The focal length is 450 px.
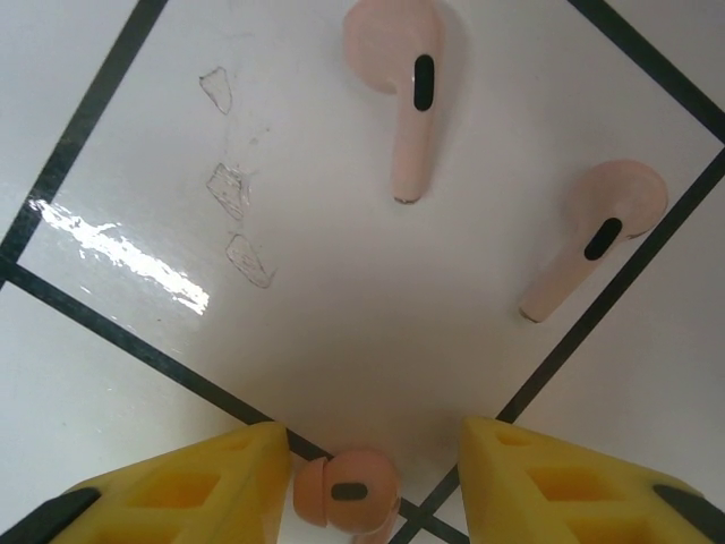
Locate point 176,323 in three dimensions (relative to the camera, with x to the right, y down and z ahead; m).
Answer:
(-0.036, 0.009, 0.087)

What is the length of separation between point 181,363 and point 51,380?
2.6 cm

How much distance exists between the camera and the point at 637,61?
8.0cm

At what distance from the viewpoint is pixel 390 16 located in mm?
68

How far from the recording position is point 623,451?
0.324 ft

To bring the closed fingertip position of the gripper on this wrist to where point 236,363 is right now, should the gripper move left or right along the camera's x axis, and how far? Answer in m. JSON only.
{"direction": "left", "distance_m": 0.027}

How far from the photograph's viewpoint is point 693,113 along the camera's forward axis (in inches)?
3.24

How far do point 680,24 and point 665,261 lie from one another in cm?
4.3

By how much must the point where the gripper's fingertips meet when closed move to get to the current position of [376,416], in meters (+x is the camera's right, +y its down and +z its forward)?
(0.001, -0.005, 0.000)

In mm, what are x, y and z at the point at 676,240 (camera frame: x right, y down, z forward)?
(62, -7, 88)

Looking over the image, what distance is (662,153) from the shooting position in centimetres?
8.4

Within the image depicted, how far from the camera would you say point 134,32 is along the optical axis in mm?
75

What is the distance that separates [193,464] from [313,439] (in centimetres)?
2.9

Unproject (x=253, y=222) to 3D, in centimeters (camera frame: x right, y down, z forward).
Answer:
(-2.0, -1.0, 8.3)

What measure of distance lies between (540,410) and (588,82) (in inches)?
2.58

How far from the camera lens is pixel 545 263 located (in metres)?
0.087

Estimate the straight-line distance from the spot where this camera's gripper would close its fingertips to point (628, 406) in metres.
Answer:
0.056

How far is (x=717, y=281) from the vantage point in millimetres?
90

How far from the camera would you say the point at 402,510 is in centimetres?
10.0

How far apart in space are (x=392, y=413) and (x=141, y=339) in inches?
2.08
